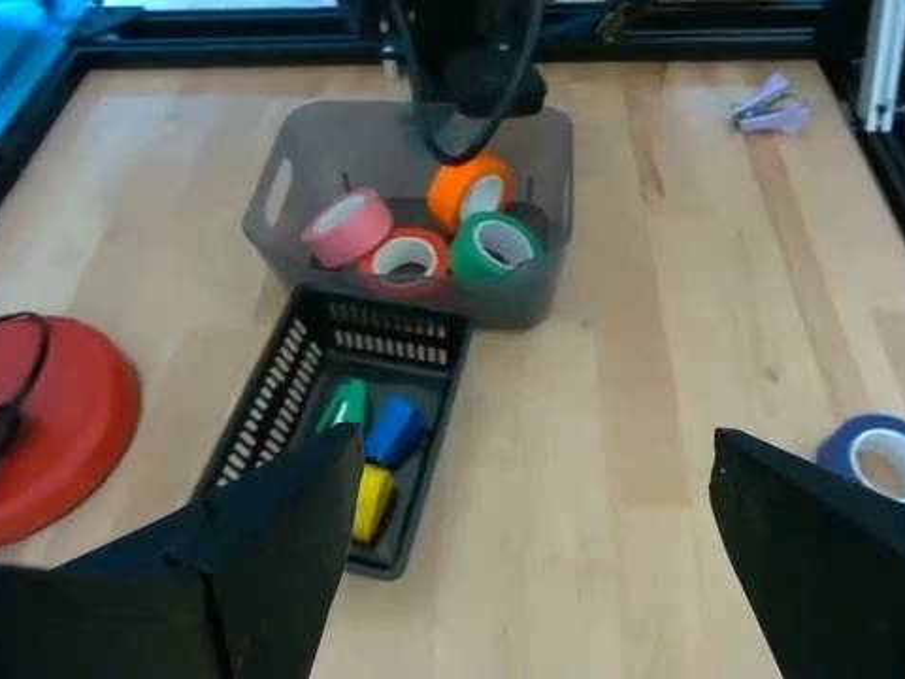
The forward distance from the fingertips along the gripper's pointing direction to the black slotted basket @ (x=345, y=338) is 27.2 centimeters.
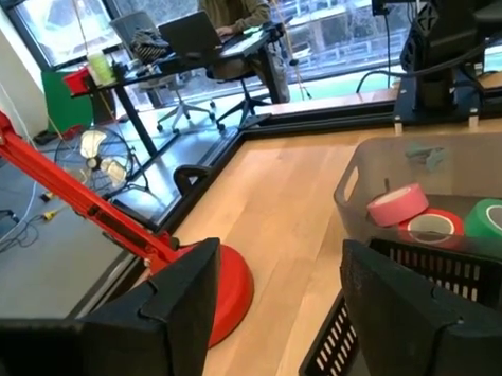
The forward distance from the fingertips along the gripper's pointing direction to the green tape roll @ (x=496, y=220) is 19.9 centimeters.
